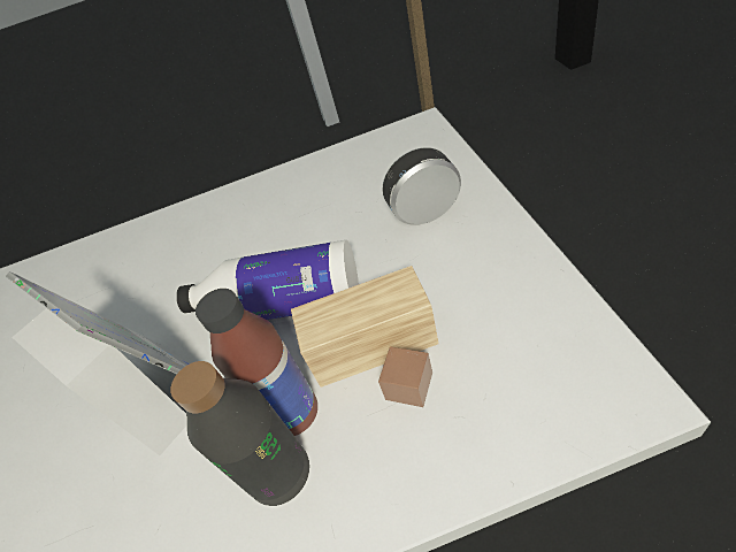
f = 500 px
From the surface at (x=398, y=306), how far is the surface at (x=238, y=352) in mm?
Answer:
Approximately 147 mm
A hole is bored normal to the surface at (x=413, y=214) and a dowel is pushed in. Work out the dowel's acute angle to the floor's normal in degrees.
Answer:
Approximately 90 deg
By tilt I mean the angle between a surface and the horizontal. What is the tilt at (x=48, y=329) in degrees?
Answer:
Approximately 0 deg
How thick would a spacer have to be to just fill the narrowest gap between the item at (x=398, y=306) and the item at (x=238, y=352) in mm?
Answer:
Approximately 8 mm
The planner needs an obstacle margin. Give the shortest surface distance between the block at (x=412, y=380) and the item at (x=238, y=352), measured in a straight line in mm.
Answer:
Approximately 63 mm
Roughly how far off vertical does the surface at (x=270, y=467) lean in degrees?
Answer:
Approximately 0 deg
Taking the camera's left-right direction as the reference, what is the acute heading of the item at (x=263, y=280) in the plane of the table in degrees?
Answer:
Approximately 1 deg
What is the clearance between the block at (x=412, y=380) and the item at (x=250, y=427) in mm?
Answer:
Approximately 82 mm
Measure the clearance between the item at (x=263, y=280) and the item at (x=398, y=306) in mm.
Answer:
Approximately 10 mm
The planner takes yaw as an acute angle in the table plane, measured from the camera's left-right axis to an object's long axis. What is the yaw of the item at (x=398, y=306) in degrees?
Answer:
Approximately 16 deg
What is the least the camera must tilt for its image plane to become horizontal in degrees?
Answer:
Approximately 43 deg
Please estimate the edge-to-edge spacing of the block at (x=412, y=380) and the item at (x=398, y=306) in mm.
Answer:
Approximately 6 mm
